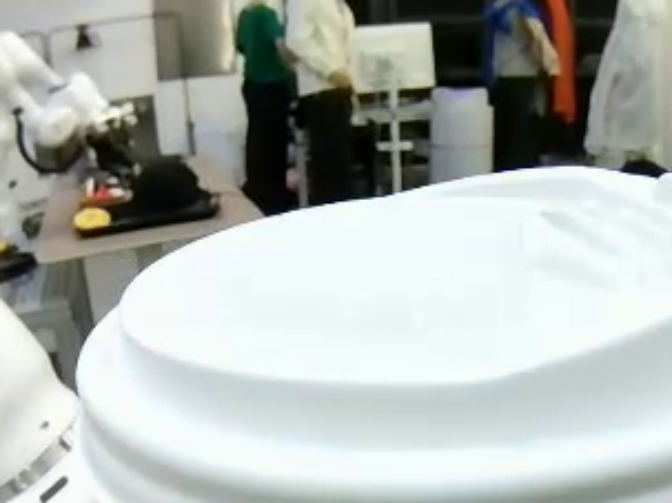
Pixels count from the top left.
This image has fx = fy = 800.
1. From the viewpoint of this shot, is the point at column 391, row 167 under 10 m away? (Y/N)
Y
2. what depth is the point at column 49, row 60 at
about 5.64 m
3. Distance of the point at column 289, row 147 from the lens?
about 4.68 m
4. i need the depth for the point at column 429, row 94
about 5.31 m
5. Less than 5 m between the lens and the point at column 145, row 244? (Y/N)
Y
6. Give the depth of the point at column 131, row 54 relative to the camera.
about 5.84 m
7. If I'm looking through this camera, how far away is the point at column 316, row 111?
about 4.27 m
